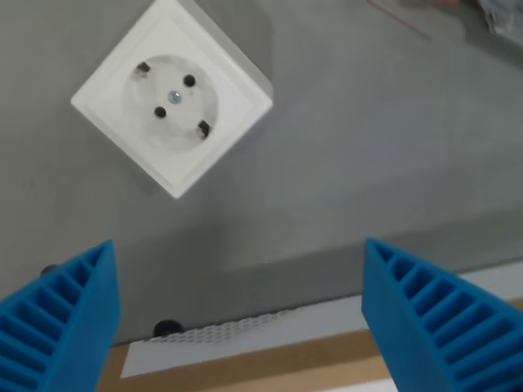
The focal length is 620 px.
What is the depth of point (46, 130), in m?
0.314
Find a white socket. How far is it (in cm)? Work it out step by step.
Location: (176, 64)
Edge pixels: (120, 42), (232, 144)
Apparent size = √((232 − 120)² + (144 − 42)²) = 151 px
Actual size ≈ 6.1 cm
Distance from the camera = focal length × actual size / apparent size = 620 × 6.1 / 151 = 25.0 cm
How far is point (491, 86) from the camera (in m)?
0.302
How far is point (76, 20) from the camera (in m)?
0.291
